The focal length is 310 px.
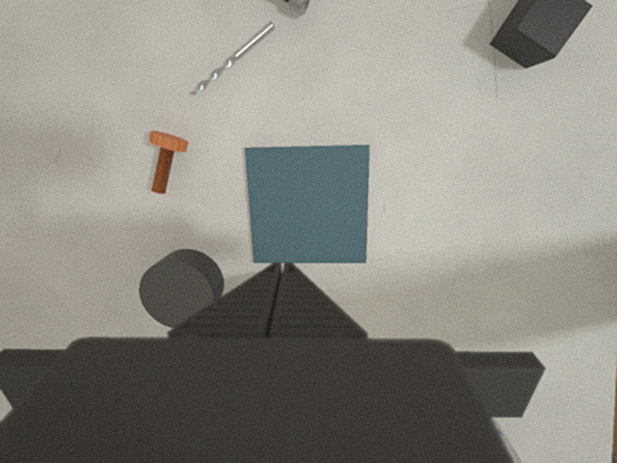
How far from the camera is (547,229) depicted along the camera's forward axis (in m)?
0.229

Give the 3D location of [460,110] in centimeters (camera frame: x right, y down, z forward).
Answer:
(10.1, -8.1, 21.0)

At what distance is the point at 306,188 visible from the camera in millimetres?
226

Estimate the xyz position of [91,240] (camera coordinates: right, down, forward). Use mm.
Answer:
(-174, 7, 252)

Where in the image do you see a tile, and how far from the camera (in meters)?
(308, 204), 0.229 meters

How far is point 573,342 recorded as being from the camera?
253mm

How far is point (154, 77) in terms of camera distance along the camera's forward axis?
21.5 cm

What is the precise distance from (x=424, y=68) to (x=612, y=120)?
12.9 cm

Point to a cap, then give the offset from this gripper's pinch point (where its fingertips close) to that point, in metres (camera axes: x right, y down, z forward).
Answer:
(180,285), offset (-0.083, 0.023, 0.102)

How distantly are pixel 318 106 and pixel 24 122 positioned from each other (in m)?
0.214

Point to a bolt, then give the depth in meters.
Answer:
(165,157), 0.214 meters

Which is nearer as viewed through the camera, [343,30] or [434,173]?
[343,30]

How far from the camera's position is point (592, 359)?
25.6 centimetres

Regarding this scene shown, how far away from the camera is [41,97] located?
0.223 m

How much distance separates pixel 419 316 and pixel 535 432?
6.23 inches

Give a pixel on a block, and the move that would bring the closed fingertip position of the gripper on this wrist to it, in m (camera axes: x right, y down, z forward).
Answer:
(539,29), offset (0.135, -0.127, 0.043)

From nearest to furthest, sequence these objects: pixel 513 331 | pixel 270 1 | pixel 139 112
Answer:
1. pixel 270 1
2. pixel 139 112
3. pixel 513 331

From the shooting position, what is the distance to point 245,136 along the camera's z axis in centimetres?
22.3

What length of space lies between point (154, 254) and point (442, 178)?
0.227 meters

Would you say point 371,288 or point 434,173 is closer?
point 434,173

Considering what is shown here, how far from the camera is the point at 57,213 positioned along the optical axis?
247mm
